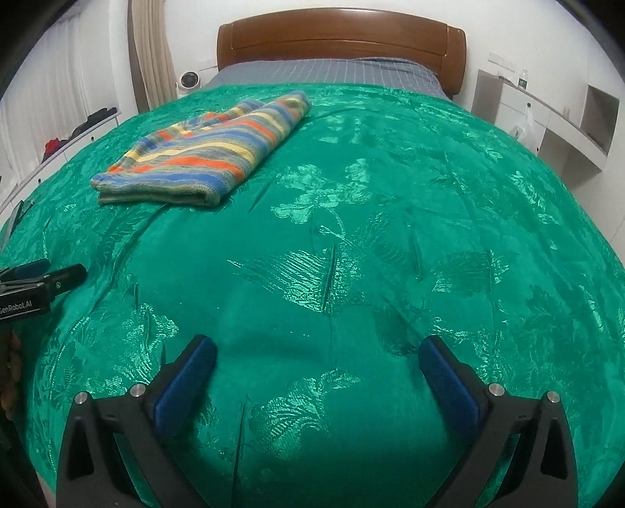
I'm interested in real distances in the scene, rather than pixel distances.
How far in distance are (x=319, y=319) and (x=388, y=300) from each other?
0.114ft

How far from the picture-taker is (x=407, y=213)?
0.506ft

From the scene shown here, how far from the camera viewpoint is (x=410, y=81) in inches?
35.76

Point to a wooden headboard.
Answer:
(340, 37)

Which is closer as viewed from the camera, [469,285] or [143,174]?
[469,285]

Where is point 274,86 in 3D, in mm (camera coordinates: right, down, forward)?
(-159, -687, 718)

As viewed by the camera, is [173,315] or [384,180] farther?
[384,180]

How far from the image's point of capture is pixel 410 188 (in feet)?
0.581

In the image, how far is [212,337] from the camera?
96 mm

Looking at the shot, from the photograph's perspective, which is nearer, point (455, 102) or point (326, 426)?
point (326, 426)

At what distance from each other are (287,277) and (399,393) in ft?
0.245

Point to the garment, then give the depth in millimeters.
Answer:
(206, 152), 177 millimeters

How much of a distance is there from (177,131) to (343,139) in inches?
8.84

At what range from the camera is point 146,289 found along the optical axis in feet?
0.360

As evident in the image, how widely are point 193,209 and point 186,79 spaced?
2151mm

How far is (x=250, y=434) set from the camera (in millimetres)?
72

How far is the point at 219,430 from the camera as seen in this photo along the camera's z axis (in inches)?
2.83

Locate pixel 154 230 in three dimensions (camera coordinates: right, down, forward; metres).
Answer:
(-0.115, -0.025, 0.142)

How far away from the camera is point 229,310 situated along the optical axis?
0.341 feet
